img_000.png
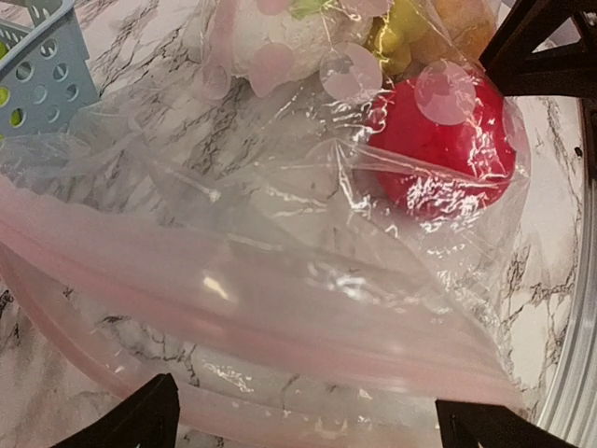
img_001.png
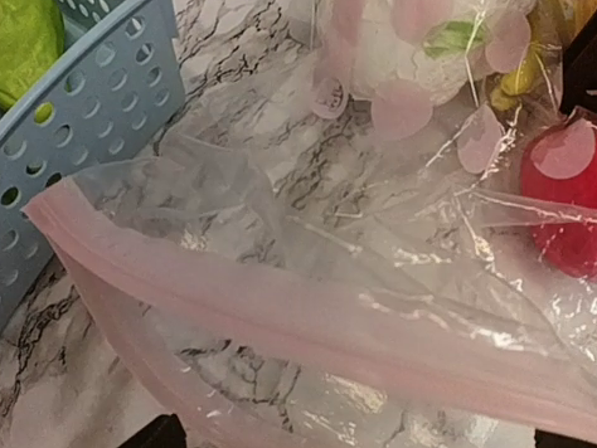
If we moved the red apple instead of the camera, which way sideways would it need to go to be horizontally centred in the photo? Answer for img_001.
left
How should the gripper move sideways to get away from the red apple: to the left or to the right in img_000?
left
